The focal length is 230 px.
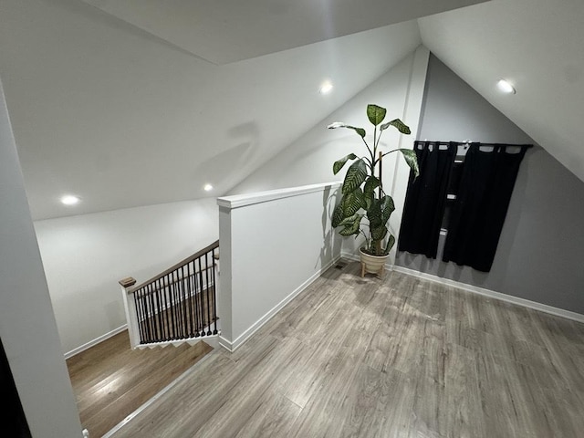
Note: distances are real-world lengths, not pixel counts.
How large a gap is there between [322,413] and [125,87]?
2501 millimetres

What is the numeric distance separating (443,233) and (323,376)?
2451 mm

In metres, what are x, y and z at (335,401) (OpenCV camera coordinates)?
(0.28, 1.19, 1.52)

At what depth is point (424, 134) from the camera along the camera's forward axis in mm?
3016

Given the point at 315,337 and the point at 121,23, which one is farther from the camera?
the point at 315,337

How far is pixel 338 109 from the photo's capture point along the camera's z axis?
3557 millimetres

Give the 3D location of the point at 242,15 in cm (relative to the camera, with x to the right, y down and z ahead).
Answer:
(-21, -85, 97)

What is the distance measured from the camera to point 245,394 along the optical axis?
1.54 meters

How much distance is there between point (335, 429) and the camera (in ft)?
4.48

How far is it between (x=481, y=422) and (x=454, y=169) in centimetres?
254

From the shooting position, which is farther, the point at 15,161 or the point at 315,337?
the point at 315,337

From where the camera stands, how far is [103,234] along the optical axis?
3443 mm

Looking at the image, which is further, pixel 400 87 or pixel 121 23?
pixel 400 87

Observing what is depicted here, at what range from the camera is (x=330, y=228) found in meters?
3.16

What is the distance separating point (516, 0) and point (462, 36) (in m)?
0.82

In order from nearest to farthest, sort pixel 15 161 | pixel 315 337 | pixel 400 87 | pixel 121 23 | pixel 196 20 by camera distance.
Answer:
pixel 15 161, pixel 196 20, pixel 121 23, pixel 315 337, pixel 400 87

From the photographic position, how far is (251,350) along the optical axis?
6.20 ft

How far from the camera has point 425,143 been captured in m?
2.99

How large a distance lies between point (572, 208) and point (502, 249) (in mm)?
721

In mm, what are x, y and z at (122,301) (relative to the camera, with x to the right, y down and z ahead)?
(-2758, 1345, 3807)

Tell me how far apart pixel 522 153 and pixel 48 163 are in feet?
15.0

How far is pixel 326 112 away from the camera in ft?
11.5

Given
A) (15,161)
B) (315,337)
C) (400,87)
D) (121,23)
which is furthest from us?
(400,87)
